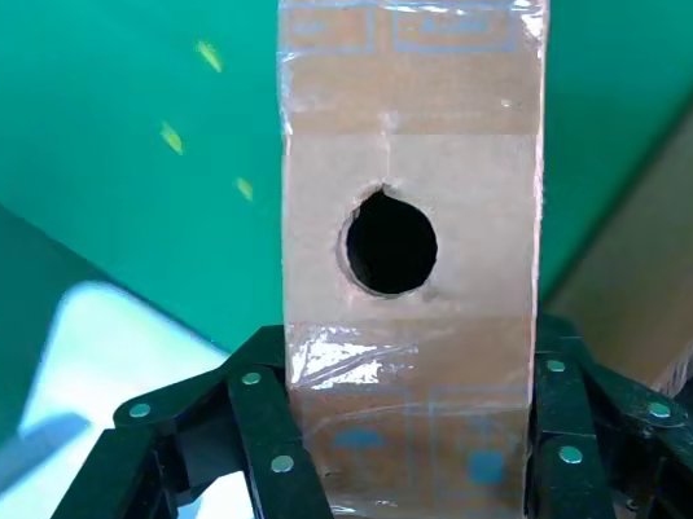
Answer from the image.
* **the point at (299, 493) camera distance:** 8 cm
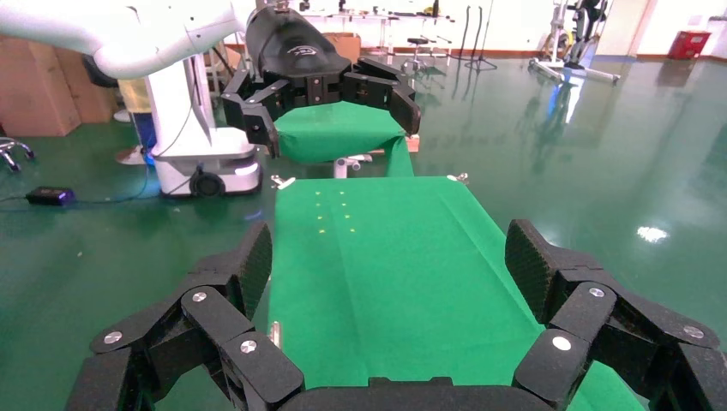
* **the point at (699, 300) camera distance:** 135 cm
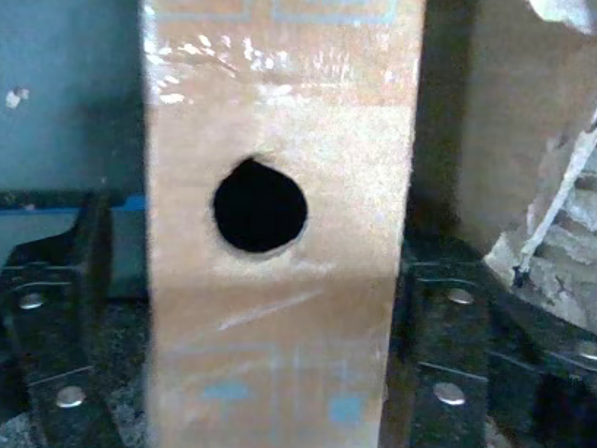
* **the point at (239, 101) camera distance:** 10 cm
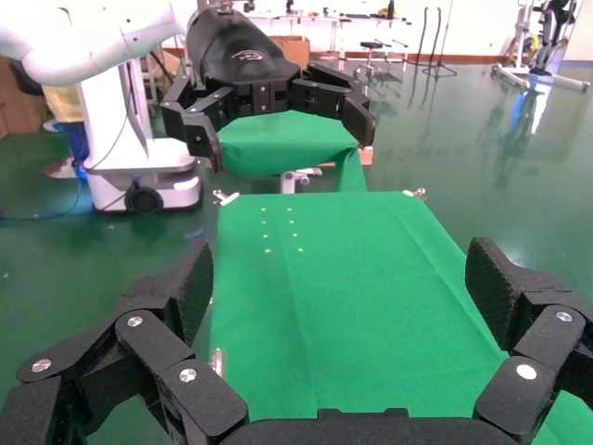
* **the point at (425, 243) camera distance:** 89 cm
